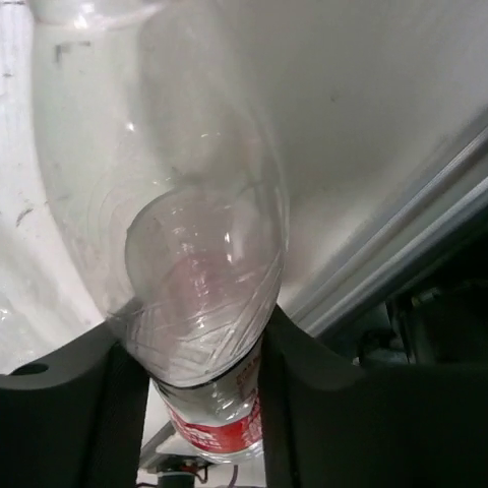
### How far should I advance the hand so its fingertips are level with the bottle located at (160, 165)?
3.6 centimetres

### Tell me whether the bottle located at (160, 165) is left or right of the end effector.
Left

